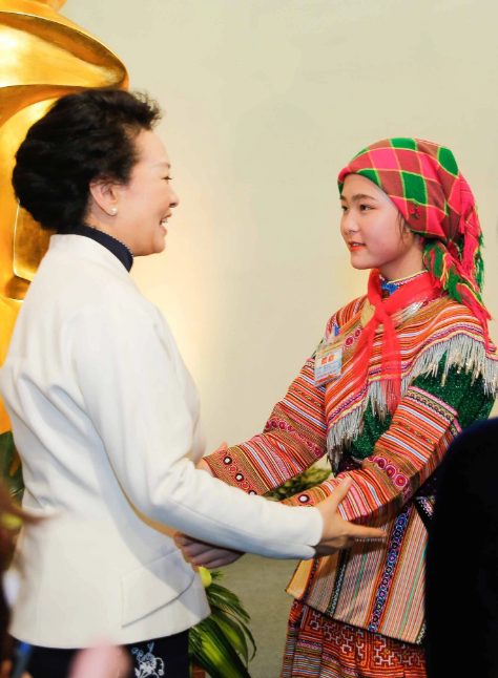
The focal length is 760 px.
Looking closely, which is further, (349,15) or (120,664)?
(349,15)

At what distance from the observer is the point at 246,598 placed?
378cm

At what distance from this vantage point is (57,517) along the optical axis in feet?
4.15

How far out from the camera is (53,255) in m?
1.39

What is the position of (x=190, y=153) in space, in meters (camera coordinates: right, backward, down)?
(-0.33, -4.34, -1.05)

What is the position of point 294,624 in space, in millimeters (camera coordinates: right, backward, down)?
(107, -1797, 673)

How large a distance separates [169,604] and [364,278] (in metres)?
3.31

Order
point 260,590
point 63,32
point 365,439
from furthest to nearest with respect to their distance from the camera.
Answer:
point 260,590
point 63,32
point 365,439

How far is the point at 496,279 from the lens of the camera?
4.45m

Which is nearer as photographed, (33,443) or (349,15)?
(33,443)

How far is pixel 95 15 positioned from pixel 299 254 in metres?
1.72

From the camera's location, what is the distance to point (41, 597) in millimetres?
1260

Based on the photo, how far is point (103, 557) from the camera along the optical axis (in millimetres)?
1259

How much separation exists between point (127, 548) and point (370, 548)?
62 centimetres

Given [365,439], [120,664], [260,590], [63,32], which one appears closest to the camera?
[120,664]

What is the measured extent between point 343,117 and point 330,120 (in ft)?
0.25

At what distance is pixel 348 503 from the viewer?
1.53 meters

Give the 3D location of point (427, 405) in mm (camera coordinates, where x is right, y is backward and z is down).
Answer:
(364, -1562, 136)

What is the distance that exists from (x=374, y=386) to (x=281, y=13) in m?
3.26

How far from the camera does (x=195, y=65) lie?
427 centimetres

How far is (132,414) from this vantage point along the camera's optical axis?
47.9 inches

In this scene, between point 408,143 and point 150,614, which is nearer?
point 150,614

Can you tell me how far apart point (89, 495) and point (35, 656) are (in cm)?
30
